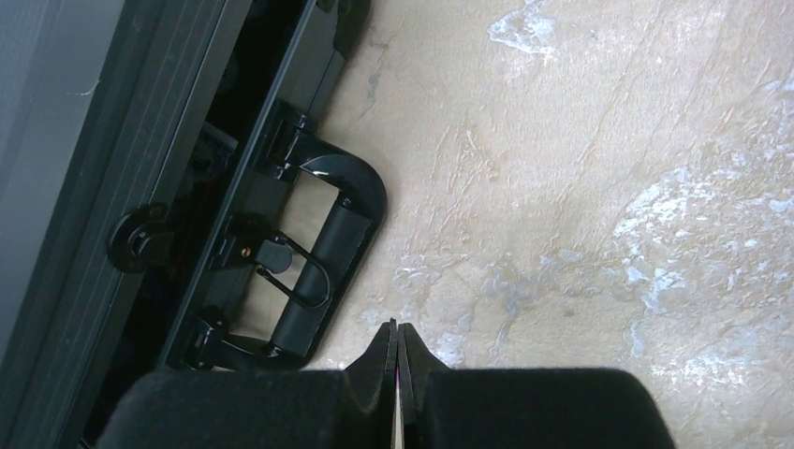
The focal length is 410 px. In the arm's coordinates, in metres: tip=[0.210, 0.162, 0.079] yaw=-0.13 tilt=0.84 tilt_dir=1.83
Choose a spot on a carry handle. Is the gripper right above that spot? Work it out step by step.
Carry handle: at (332, 244)
Where the gripper would land: (451, 302)
Error right in the image ≈ -0.057 m
Error up in the image ≈ 0.031 m
Image right, in the arm's axes = (cos(yaw), sin(yaw)) = (cos(-0.13), sin(-0.13)) = (0.992, -0.130)
Image up, in the arm's axes = (-sin(yaw), cos(yaw)) = (0.130, 0.992)
Move = error right × image right + error up × image up = -0.057 × (0.992, -0.130) + 0.031 × (0.130, 0.992) = (-0.053, 0.038) m
Goal = tip + move = (0.210, 0.162) + (-0.053, 0.038) = (0.157, 0.200) m
Length of the move = √((-0.053)² + 0.038²) = 0.065 m
Lined up (within 0.02 m)? 0.065 ≥ 0.02, so no
